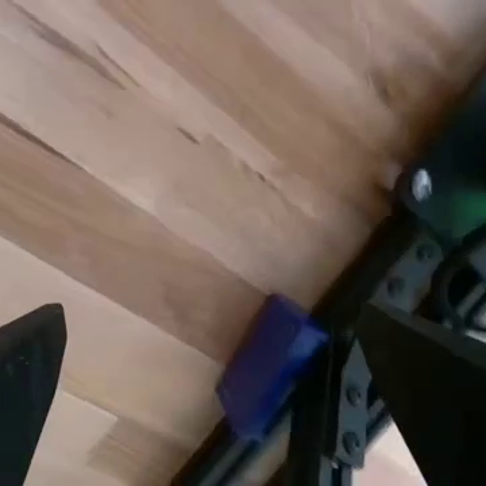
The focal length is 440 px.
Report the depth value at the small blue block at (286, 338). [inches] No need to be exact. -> about 8 in
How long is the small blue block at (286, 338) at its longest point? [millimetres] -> about 64 mm
